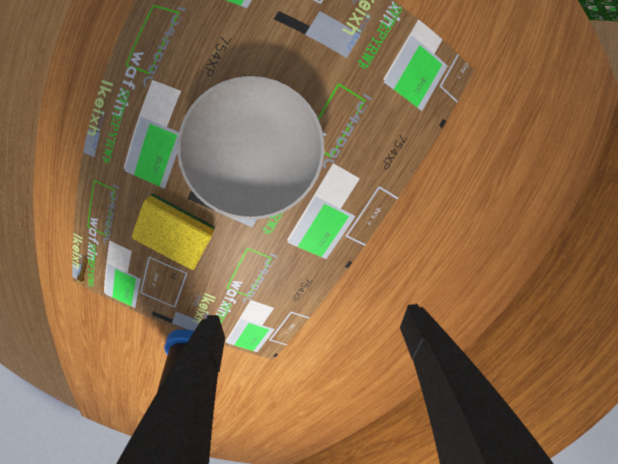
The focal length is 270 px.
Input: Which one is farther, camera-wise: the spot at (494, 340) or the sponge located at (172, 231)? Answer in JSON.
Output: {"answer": "spot at (494, 340)"}
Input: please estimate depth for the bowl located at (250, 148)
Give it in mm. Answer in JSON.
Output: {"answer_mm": 264}
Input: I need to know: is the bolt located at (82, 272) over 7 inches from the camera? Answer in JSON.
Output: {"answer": true}
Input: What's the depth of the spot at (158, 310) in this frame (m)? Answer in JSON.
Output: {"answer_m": 0.358}
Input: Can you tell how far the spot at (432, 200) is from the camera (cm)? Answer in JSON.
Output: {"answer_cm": 32.5}
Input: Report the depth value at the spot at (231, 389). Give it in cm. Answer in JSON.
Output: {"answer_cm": 48.1}
